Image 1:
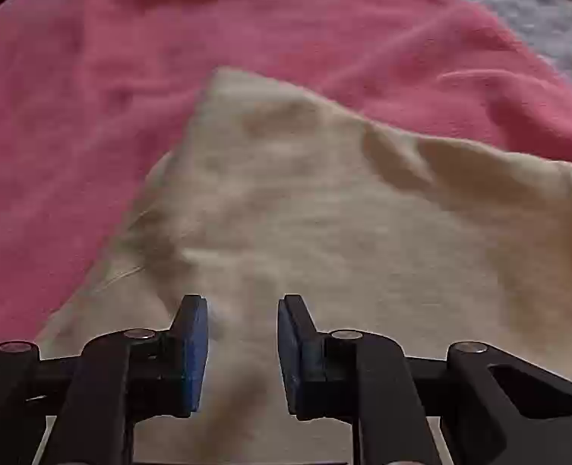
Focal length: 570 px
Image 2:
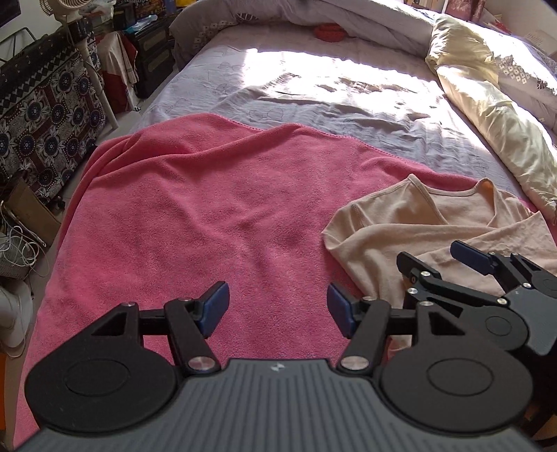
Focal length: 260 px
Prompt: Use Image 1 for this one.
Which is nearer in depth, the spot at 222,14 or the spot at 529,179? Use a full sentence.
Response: Of the spot at 222,14 and the spot at 529,179, the one in front from the camera's view is the spot at 529,179.

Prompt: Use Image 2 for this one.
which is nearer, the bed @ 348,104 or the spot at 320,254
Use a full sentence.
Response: Comparing the bed @ 348,104 and the spot at 320,254, the smaller distance from the camera belongs to the spot at 320,254.

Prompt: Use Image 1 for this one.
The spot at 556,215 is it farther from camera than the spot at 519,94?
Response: no

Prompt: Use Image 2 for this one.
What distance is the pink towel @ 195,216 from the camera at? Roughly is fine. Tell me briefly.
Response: The depth of the pink towel @ 195,216 is 25 cm.

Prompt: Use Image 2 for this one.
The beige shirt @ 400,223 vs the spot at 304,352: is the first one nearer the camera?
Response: no

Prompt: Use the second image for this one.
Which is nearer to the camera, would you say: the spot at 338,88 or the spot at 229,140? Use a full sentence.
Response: Comparing the spot at 338,88 with the spot at 229,140, the nearer to the camera is the spot at 229,140.

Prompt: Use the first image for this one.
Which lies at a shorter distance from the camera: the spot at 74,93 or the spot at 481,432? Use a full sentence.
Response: Depth-wise, of the spot at 74,93 and the spot at 481,432, the nearer is the spot at 481,432.

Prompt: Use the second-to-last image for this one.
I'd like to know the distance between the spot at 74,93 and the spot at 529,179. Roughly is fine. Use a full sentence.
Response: The actual distance between the spot at 74,93 and the spot at 529,179 is close to 25 cm.

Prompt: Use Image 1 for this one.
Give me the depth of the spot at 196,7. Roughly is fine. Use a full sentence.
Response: The range from the camera to the spot at 196,7 is 33 cm.

